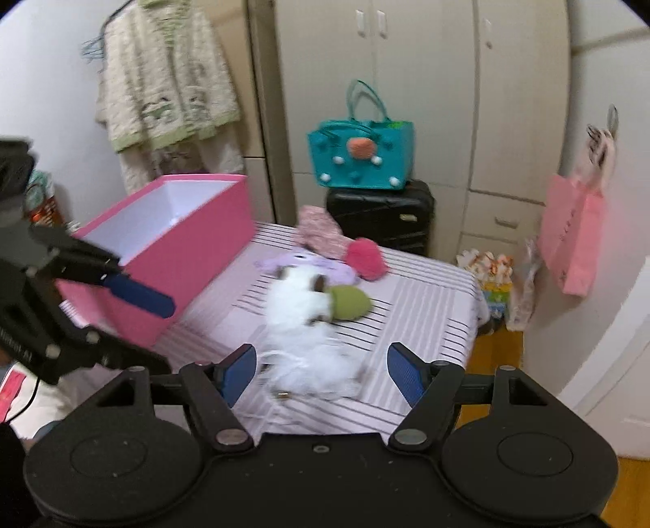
Splitting the image down the middle and listing items per half, on which half's list, right or left, does the pink box seen at [177, 233] not appear? Answer: Right
Does the pink box seen at [177, 233] come before or after the image centre in a left-to-right scan? Answer: Before
